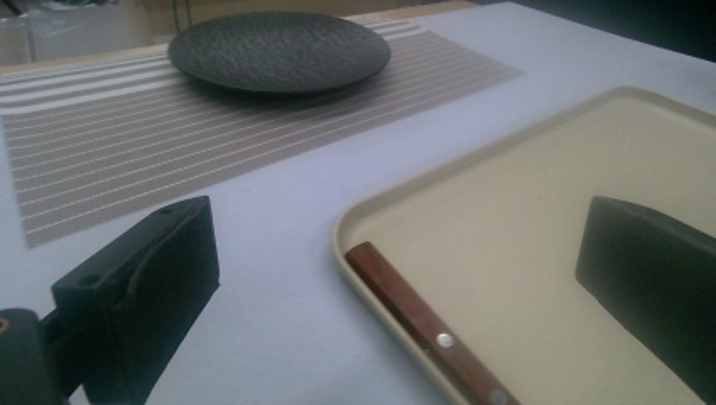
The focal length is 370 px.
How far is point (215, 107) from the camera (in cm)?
29.9
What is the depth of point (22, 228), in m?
0.19
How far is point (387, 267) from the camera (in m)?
0.18
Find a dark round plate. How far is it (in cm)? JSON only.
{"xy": [262, 53], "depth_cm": 36.9}
